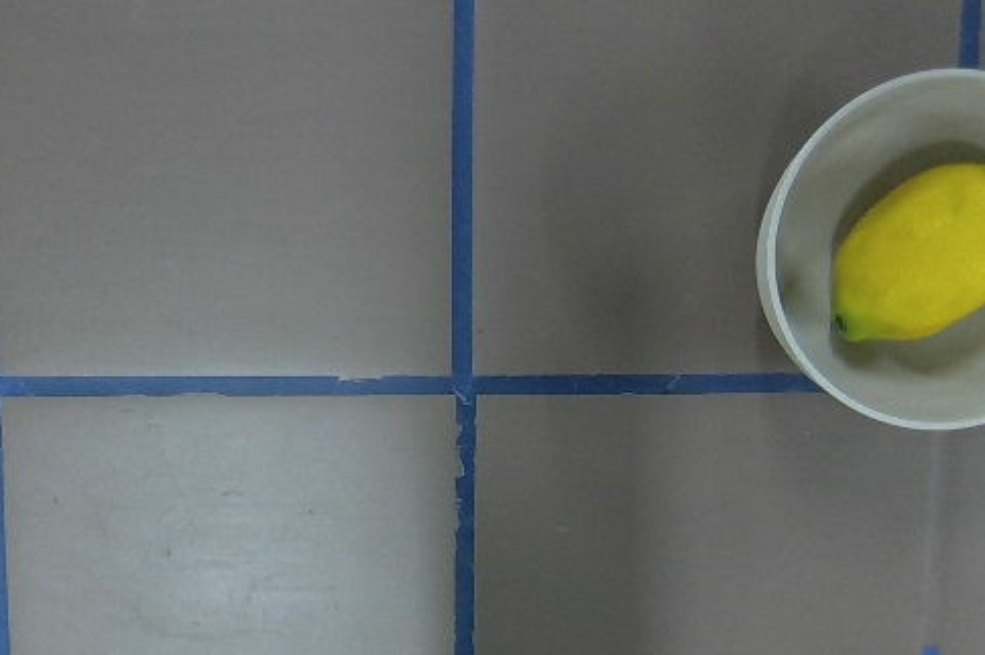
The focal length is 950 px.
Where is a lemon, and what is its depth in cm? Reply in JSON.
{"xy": [943, 243], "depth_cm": 43.1}
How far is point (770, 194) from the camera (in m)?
0.469
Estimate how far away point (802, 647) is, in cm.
50.2
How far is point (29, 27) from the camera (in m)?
0.457
